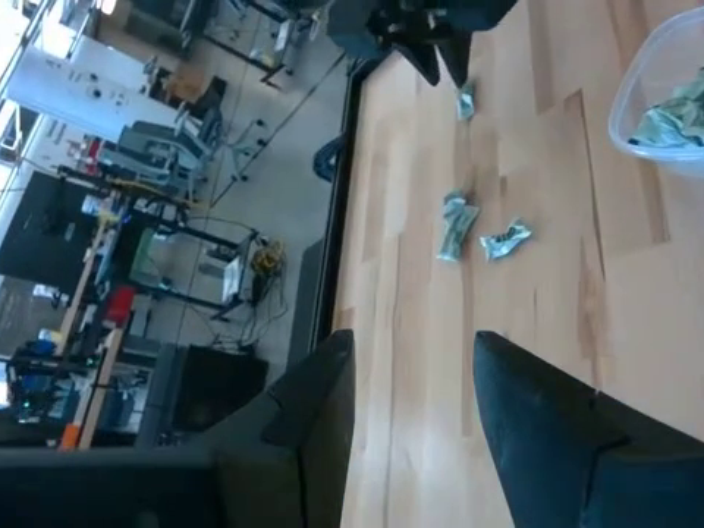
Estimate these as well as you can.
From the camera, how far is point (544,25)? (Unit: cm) 43.9
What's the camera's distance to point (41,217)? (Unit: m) 2.997
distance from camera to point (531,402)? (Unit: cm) 7.4
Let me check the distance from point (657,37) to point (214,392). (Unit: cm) 264.5
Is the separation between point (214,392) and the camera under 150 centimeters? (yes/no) No.
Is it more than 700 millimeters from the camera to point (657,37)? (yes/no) No.
